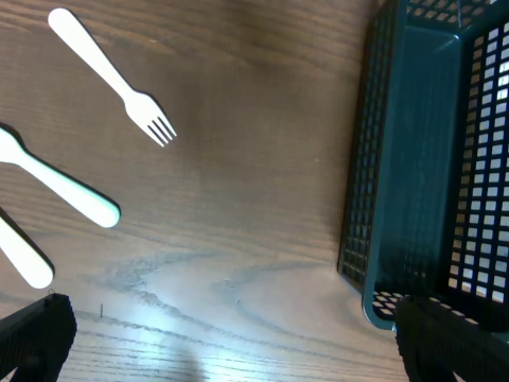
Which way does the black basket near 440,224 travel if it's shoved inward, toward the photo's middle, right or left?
left

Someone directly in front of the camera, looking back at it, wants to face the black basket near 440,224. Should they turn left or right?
left

